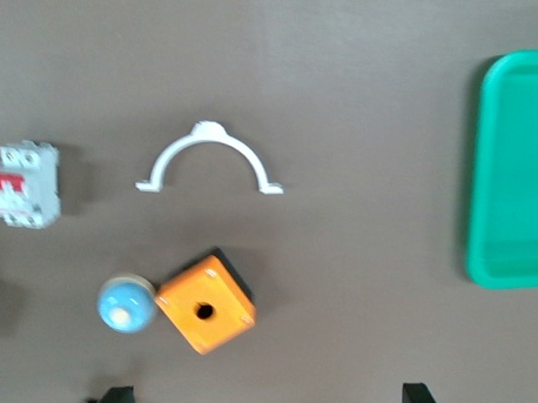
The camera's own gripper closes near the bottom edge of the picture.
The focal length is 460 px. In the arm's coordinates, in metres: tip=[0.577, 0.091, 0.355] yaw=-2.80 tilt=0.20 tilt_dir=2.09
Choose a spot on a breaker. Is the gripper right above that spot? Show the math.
Breaker: pixel (22, 187)
Going straight down, the gripper lands at: (273, 182)
Error right in the image: about -0.237 m
Error up in the image: about 0.013 m
Image right, in the arm's axes = (cos(yaw), sin(yaw)) = (cos(-2.80), sin(-2.80)) = (-0.942, -0.335)
Image up, in the arm's axes = (-sin(yaw), cos(yaw)) = (0.335, -0.942)
Move = error right * image right + error up * image up = -0.237 * (-0.942, -0.335) + 0.013 * (0.335, -0.942) = (0.228, 0.067) m
Goal = tip + move = (0.577, 0.091) + (0.228, 0.067) = (0.805, 0.158) m
Distance to move = sqrt(0.228^2 + 0.067^2) = 0.238 m
Lined up (within 0.02 m)? 0.238 >= 0.02, so no
